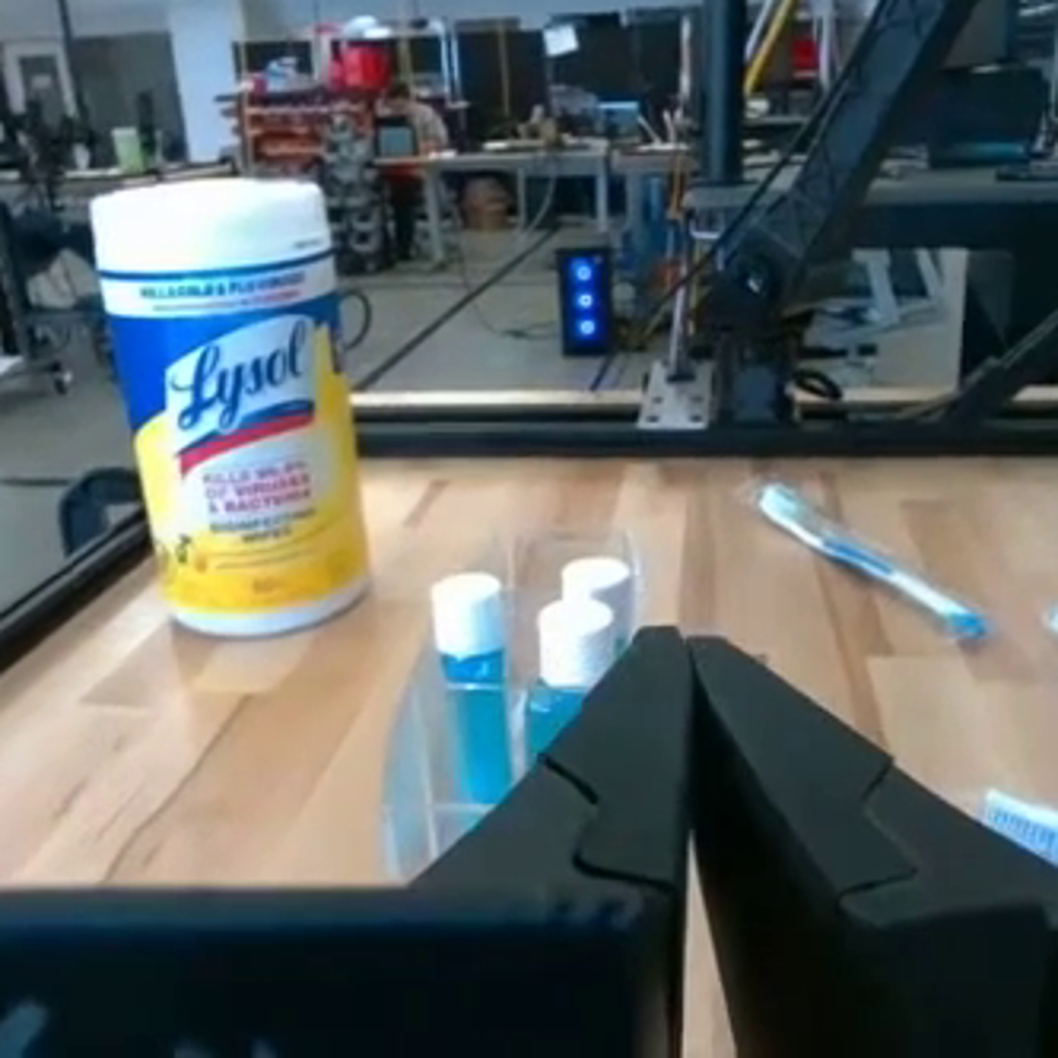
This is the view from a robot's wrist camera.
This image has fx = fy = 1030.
the yellow canister aperture needed	10.4 centimetres
the yellow canister distance from lens	45.2 centimetres
larger camera distance the white cap at 576,627 or the toothbrush at 783,503	the toothbrush
object length the yellow canister	21.6 centimetres
